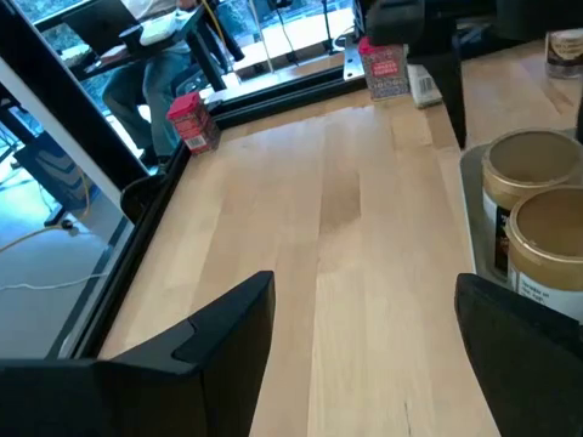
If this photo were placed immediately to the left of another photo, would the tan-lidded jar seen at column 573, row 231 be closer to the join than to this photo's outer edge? Yes.
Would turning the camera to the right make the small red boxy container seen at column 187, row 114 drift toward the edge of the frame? Yes.
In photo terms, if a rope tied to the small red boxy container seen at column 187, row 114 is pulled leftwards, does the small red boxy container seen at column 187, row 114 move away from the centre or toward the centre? Away from the centre.
